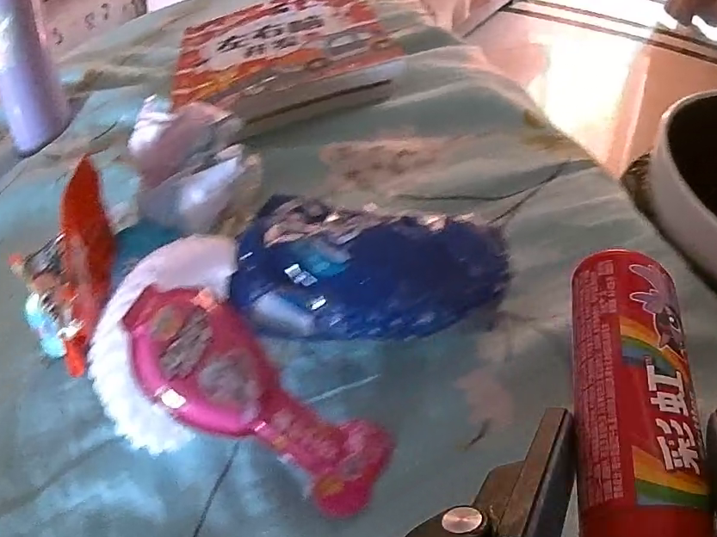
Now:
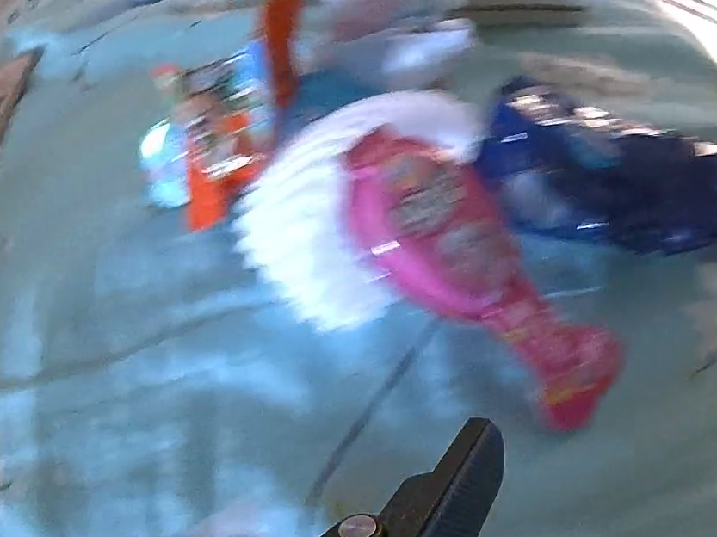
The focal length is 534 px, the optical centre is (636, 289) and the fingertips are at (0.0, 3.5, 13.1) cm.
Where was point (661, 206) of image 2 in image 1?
[398, 295]
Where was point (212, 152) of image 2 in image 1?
[61, 319]
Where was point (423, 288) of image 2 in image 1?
[196, 418]
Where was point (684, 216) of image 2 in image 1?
[426, 298]
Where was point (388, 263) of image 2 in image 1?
[167, 402]
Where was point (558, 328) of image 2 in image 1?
[318, 428]
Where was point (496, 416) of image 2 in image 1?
[294, 509]
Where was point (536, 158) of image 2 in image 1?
[269, 282]
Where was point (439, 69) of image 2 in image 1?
[223, 198]
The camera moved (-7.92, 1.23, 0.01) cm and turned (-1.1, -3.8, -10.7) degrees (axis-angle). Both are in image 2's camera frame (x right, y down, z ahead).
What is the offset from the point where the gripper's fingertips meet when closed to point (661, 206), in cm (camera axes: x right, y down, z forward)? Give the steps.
Match in image 1: (398, 295)
Lens distortion: too large to triangulate
Depth ~ 18.0 cm
Right of the camera = (x - centre x) * depth / focal length = (661 - 636) * 18.0 / 534 = 0.8 cm
Down from the camera = (y - centre y) * depth / focal length = (206 - 289) * 18.0 / 534 = -2.8 cm
From the fingertips = (right, down, depth) - fingertips = (0.8, -2.8, 18.0) - (0.0, 3.5, 13.1) = (0.8, -6.3, 4.9) cm
If I closed now, would that point be between the fingertips? no
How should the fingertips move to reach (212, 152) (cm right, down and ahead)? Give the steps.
Match in image 1: (61, 319)
Lens distortion: too large to triangulate
Depth ~ 12.2 cm
Right of the camera ~ -13.1 cm
Down from the camera ~ -4.2 cm
From the fingertips = (right, down, depth) - fingertips = (-13.1, -4.2, 12.2) - (0.0, 3.5, 13.1) = (-13.1, -7.7, -0.9) cm
If I closed now, would that point be between the fingertips? no
